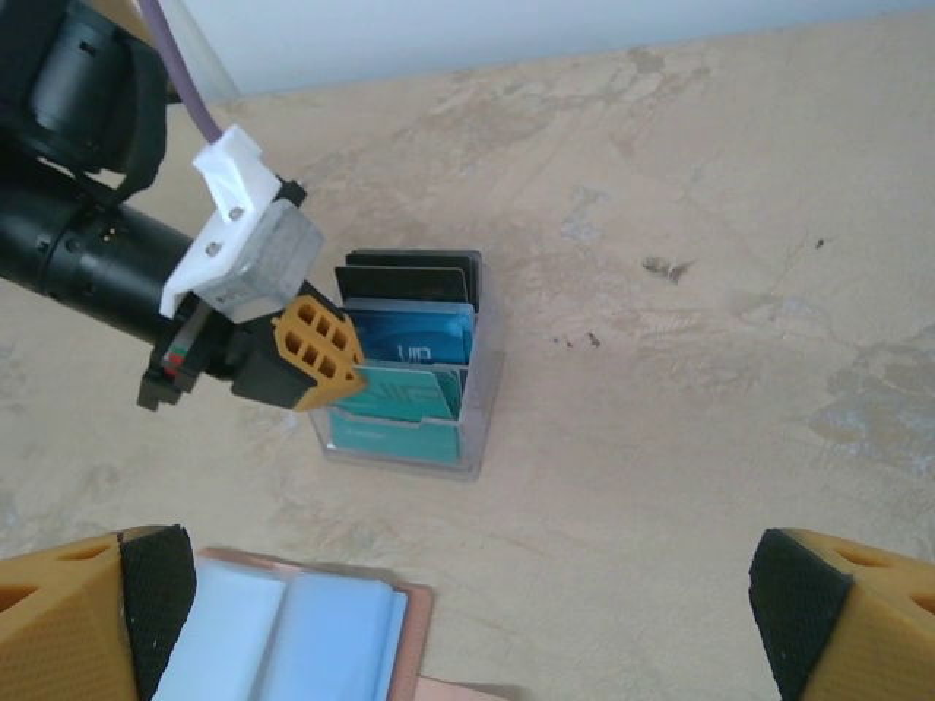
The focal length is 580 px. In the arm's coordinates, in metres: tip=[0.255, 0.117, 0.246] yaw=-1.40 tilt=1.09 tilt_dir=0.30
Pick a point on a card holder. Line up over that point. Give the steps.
Card holder: at (430, 444)
Where the gripper would land: (582, 679)
Offset right in the picture ≈ -0.076 m
Offset up in the picture ≈ 0.124 m
Picture right, in the arm's axes = (cos(yaw), sin(yaw)) = (cos(-1.40), sin(-1.40)) = (0.170, -0.985)
Picture up, in the arm's axes = (-sin(yaw), cos(yaw)) = (0.985, 0.170)
Move = offset right × picture right + offset up × picture up = -0.076 × (0.170, -0.985) + 0.124 × (0.985, 0.170) = (0.109, 0.096) m
Goal = tip + move = (0.255, 0.117) + (0.109, 0.096) = (0.364, 0.213) m
Length of the move = √(0.109² + 0.096²) = 0.145 m
Lined up already (within 0.02 m)? 0.145 ≥ 0.02, so no
